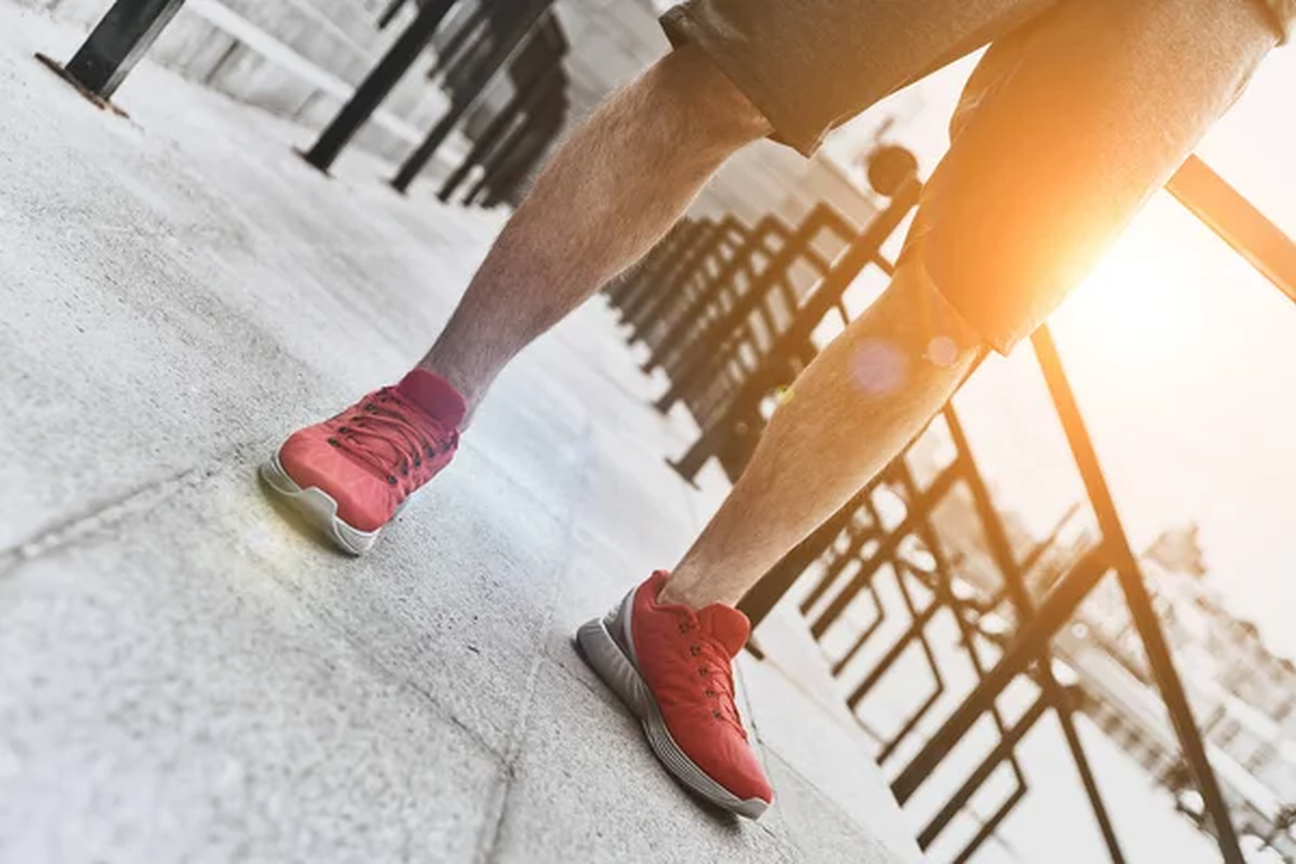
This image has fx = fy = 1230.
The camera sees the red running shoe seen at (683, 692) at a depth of 1.3 m.
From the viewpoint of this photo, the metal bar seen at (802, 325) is 2.8 m away.
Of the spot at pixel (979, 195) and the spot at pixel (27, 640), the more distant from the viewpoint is the spot at pixel (979, 195).
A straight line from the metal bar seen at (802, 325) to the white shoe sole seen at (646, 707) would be 1.6 m long.
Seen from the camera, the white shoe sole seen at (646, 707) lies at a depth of 1.3 m.
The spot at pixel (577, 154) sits 1.3 m from the camera.
